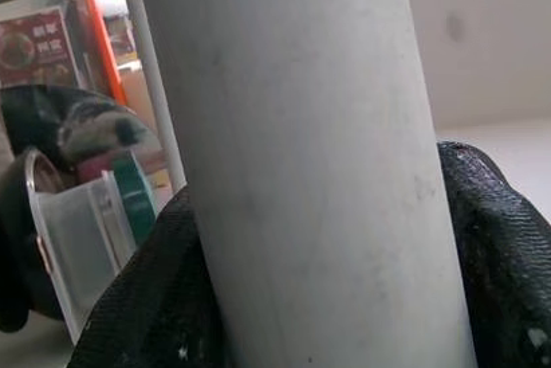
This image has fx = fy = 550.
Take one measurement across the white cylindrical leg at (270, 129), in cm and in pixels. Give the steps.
Real size ≈ 2.9 cm
Opposite edges: (181, 147), (427, 98)
Size in pixels = √((427 − 181)² + (147 − 98)²) = 251 px
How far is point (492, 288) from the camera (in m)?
0.061
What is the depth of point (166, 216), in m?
0.074
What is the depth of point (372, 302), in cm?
5.8
